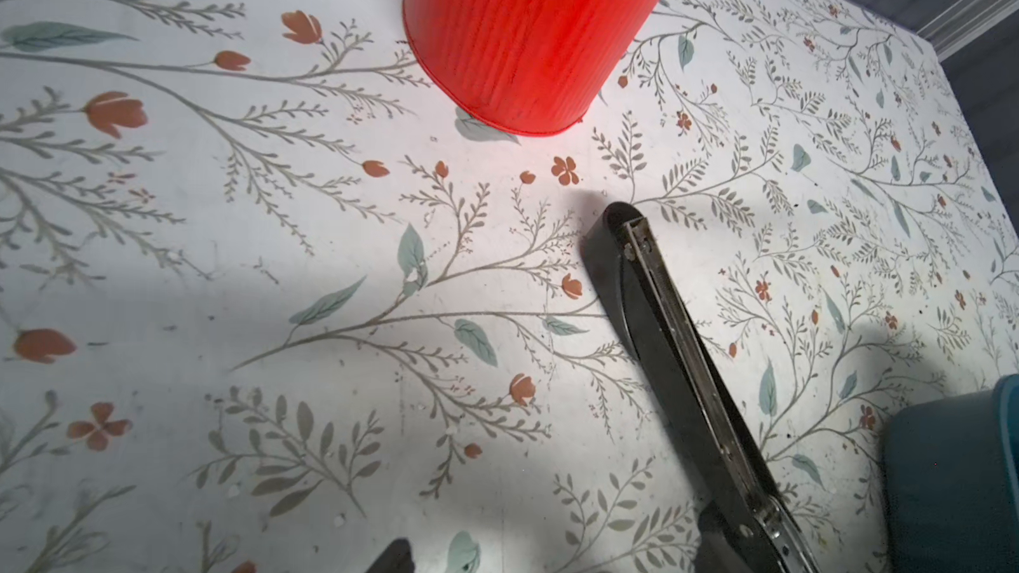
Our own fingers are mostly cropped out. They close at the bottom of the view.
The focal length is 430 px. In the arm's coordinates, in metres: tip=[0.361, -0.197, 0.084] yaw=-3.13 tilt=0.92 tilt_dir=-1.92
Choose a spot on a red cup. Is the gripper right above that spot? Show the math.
Red cup: at (525, 10)
Where the gripper would land: (466, 538)
Offset right in the image ≈ -0.006 m, ignoring height (the point only appears right of the landing spot because of the viewpoint)
Offset up in the image ≈ 0.172 m
Image right, in the arm's axes = (cos(yaw), sin(yaw)) = (cos(-3.13), sin(-3.13)) = (-1.000, -0.012)
Image up, in the arm's axes = (-sin(yaw), cos(yaw)) = (0.012, -1.000)
Move = offset right * image right + offset up * image up = -0.006 * (-1.000, -0.012) + 0.172 * (0.012, -1.000) = (0.008, -0.172) m
Target = tip + move = (0.361, -0.197) + (0.008, -0.172) = (0.369, -0.369) m
Distance to move = sqrt(0.008^2 + (-0.172)^2) = 0.172 m
Lined up (within 0.02 m)? 0.172 >= 0.02, so no
